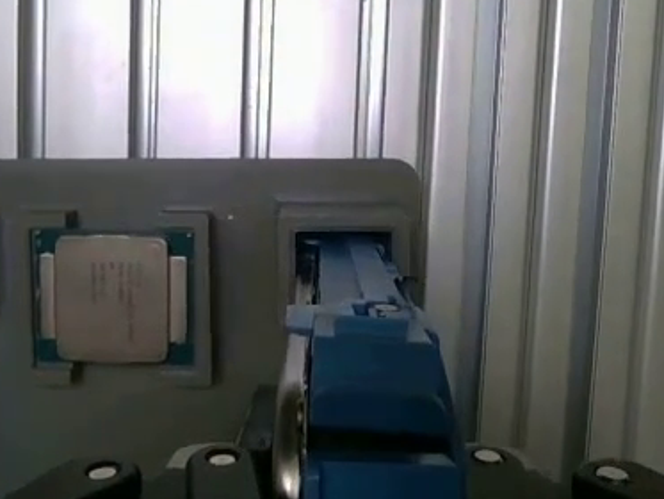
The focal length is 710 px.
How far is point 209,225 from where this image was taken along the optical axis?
0.223 m

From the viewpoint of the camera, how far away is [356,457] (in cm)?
10.5

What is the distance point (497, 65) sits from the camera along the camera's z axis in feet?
0.787

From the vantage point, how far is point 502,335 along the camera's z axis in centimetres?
25.4

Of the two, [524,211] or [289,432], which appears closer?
[289,432]

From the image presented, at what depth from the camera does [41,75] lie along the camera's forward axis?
9.13 inches

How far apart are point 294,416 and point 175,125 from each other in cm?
14.0

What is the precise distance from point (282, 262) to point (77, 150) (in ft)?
0.265

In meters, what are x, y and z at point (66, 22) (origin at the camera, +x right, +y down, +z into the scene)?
(-0.090, -0.077, 0.228)

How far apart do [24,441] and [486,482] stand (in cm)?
18.3

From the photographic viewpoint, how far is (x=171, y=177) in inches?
9.00

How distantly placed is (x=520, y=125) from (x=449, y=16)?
4.4 cm

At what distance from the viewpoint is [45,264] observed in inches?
8.74

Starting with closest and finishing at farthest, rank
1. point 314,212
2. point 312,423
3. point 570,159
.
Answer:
point 312,423
point 314,212
point 570,159

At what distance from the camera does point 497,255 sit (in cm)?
25.0

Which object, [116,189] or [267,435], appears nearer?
[267,435]

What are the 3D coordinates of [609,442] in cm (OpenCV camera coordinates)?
(9.9, 6.9, 26.2)
